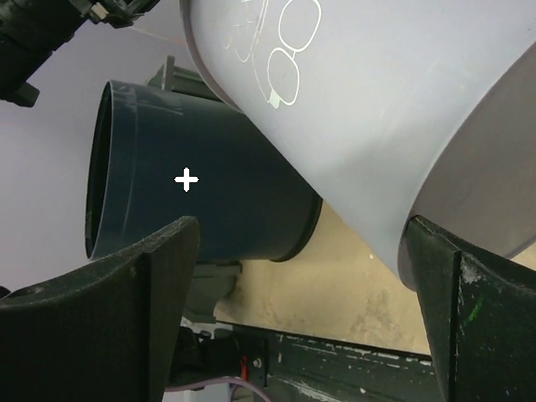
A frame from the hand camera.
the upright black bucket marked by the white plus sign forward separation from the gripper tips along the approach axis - 6.9 inches.
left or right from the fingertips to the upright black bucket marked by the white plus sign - Left.
